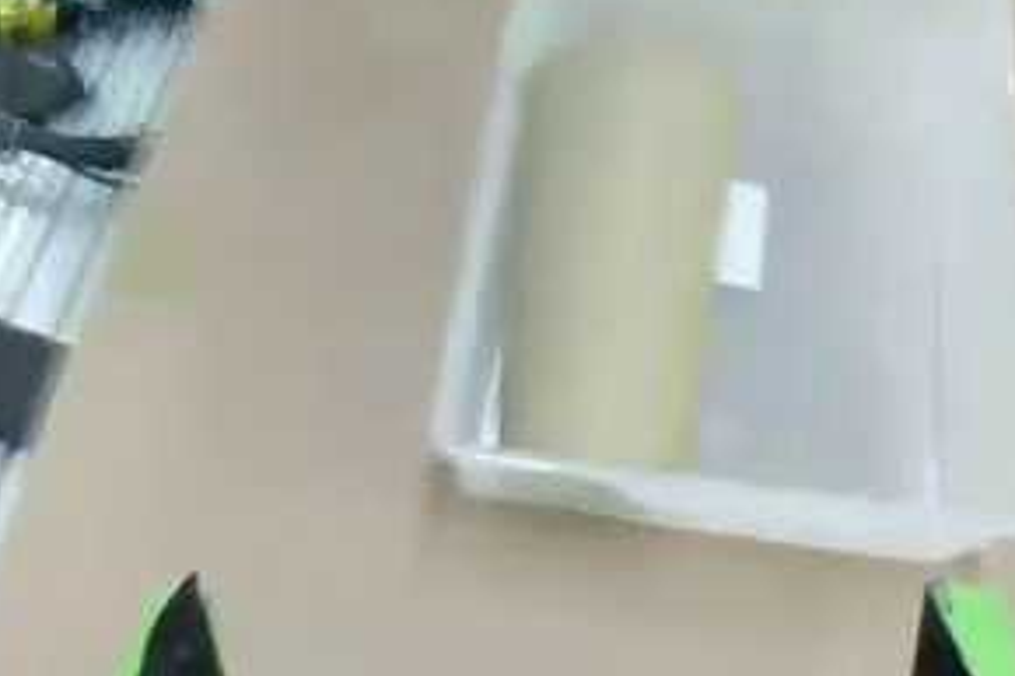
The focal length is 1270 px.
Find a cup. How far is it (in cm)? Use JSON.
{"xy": [624, 239], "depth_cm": 44.1}
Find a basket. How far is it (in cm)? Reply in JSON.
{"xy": [705, 488], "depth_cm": 40.4}
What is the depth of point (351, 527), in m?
0.448
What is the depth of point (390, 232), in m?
0.530
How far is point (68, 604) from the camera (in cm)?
41.0
